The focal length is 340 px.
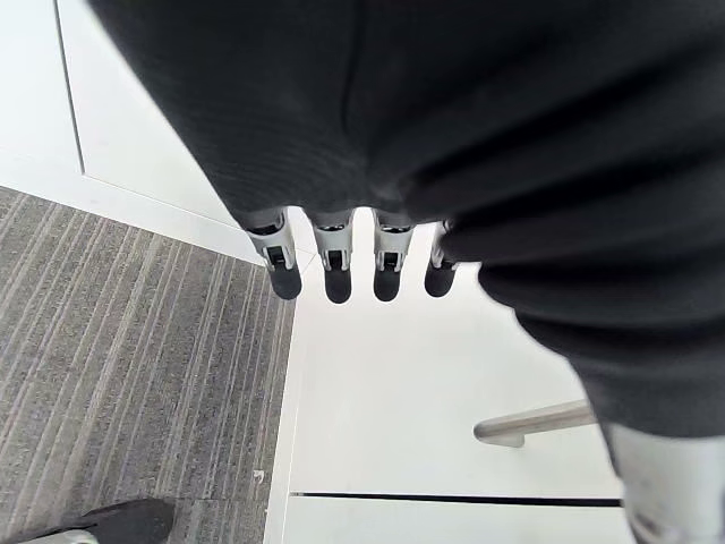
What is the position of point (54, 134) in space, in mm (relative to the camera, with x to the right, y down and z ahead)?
(-433, -200, 476)

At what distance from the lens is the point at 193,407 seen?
0.553 meters

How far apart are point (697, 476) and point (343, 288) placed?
0.134 m

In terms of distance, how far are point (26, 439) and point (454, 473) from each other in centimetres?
54.4

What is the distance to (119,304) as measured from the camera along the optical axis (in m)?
0.559

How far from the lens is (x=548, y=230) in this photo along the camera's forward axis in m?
0.061

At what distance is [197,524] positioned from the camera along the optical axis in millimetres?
500

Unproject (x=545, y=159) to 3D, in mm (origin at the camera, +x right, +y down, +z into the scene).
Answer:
(28, -19, 55)

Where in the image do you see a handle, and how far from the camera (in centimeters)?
(532,422), 18.4 centimeters

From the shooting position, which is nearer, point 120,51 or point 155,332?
point 120,51

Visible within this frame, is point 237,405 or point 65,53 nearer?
point 65,53

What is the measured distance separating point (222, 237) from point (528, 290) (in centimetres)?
67.0

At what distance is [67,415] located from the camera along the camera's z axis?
47.2 cm

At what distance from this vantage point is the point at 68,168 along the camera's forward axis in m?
0.531

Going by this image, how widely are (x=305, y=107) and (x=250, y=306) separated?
0.651 meters

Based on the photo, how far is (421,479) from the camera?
28.9cm

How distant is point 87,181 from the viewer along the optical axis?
0.548m

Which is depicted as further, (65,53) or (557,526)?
(65,53)
